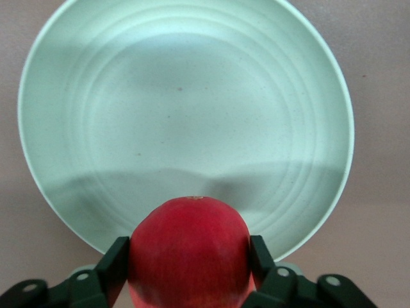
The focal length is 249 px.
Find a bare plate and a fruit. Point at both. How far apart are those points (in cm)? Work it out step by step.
Bare plate: pixel (186, 109), depth ≈ 17.8 cm
Fruit: pixel (189, 248), depth ≈ 12.4 cm
Gap in the image plane ≈ 8.0 cm
Depth gap = 17.8 - 12.4 = 5.4 cm
Distance = √(gap in the image plane² + depth gap²) = √(8.0² + 5.4²) = 9.7 cm
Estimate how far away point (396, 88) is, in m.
0.16
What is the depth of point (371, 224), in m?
0.21
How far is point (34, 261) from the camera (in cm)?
26.1
